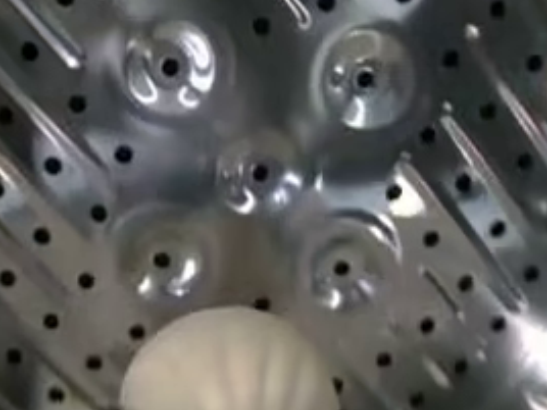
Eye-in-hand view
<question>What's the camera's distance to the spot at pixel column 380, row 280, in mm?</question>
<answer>282mm</answer>
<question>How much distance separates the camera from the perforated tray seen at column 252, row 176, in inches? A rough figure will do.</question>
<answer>11in</answer>
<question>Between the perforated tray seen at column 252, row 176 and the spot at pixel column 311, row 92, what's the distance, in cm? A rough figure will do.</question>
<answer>4cm</answer>
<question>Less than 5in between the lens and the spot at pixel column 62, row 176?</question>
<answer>Nope</answer>
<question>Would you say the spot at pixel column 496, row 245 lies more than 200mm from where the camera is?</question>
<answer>Yep</answer>
